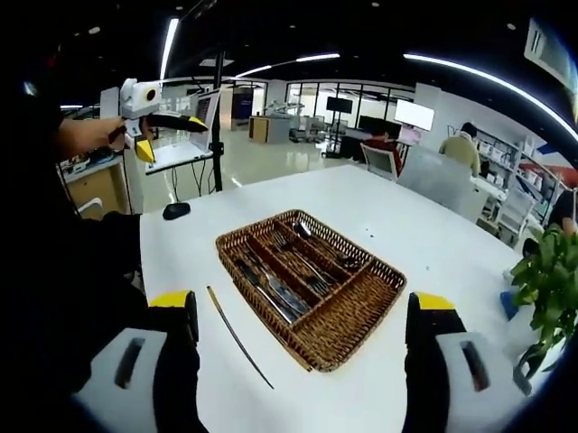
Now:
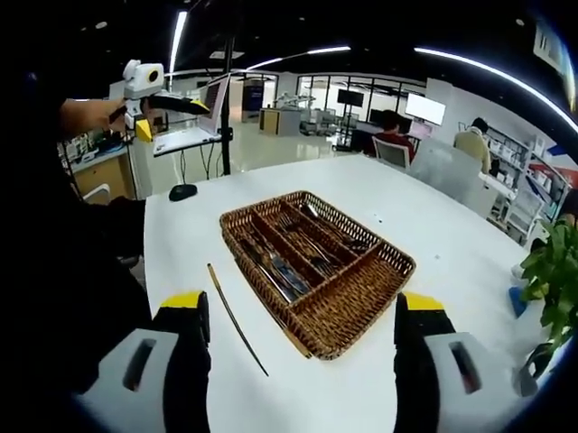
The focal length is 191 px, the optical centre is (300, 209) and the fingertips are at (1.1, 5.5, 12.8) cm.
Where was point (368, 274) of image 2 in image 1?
[361, 290]
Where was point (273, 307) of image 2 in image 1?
[274, 326]
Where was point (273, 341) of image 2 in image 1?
[277, 358]
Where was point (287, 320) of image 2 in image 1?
[288, 339]
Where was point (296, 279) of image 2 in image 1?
[293, 298]
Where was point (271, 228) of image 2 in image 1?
[266, 250]
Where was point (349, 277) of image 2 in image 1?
[344, 294]
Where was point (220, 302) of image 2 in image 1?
[223, 323]
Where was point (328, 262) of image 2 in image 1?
[323, 281]
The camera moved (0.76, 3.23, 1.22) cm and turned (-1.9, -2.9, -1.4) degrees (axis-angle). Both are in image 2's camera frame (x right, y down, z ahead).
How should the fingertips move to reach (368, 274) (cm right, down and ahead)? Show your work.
Same point in image 1: (361, 290)
Lens distortion: too large to triangulate
Estimated depth ≈ 35.0 cm
Right of the camera ≈ 13.5 cm
Down from the camera ≈ 13.0 cm
Offset = (right, down, depth) - fingertips = (13.5, 13.0, 35.0) - (1.1, 5.5, 12.8) = (12.4, 7.5, 22.2) cm
If I closed now, would that point be between the fingertips? no
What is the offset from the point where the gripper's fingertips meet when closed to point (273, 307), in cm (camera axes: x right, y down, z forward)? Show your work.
Same point in image 1: (274, 326)
Lens distortion: too large to triangulate
Estimated depth ≈ 27.0 cm
Right of the camera ≈ -4.3 cm
Down from the camera ≈ 15.4 cm
Offset = (right, down, depth) - fingertips = (-4.3, 15.4, 27.0) - (1.1, 5.5, 12.8) = (-5.4, 9.9, 14.2) cm
If I closed now, would that point be between the fingertips? no
